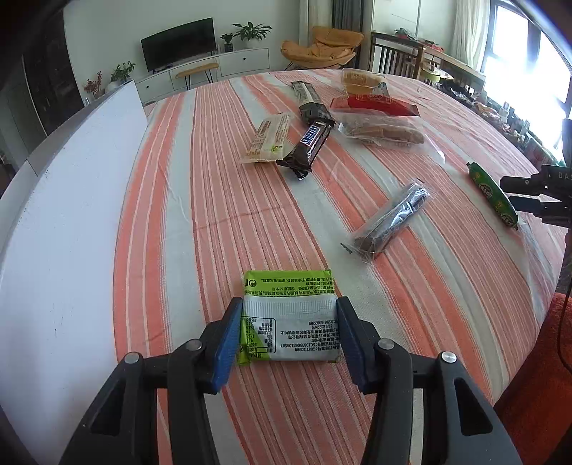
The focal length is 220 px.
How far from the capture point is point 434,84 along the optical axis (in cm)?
62.2

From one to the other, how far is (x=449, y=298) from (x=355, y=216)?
0.314ft

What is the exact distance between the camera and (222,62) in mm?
1782

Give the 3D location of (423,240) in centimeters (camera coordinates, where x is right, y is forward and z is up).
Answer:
(10.6, 15.0, 0.4)

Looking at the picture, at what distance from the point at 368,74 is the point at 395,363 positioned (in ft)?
1.379

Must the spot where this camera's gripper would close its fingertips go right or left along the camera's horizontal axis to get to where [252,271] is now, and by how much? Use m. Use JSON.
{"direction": "left", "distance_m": 0.020}

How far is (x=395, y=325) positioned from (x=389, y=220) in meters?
0.071

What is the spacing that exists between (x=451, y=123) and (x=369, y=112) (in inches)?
9.23

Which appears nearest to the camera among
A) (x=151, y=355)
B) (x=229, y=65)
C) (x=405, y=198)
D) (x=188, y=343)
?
(x=188, y=343)

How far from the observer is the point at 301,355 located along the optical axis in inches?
3.96

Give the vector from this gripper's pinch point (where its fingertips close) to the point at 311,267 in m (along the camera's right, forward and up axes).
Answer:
(0.014, 0.009, 0.021)

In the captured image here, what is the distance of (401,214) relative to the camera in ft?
0.475

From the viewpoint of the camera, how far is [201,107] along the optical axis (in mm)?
313

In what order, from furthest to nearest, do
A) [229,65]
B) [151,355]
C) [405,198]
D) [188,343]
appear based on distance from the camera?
[229,65] → [405,198] → [151,355] → [188,343]

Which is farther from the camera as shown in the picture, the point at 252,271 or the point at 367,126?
the point at 367,126

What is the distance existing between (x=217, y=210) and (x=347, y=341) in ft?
0.444

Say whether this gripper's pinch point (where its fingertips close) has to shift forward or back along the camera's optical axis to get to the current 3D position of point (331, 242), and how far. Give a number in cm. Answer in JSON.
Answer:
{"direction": "forward", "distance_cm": 1.9}

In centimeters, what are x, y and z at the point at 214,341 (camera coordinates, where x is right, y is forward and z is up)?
(-3.0, 7.8, -3.8)

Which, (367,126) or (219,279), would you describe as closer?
(219,279)

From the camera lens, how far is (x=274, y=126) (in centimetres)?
21.2

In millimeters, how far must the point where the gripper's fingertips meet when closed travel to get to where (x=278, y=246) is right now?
39

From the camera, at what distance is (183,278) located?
0.448 feet

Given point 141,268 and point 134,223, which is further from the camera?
point 134,223

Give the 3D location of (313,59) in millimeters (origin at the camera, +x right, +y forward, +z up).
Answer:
(205, 1355, 1567)

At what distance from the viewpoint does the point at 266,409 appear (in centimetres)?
9.3

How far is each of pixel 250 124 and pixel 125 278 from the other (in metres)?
0.233

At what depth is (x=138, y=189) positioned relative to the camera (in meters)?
0.193
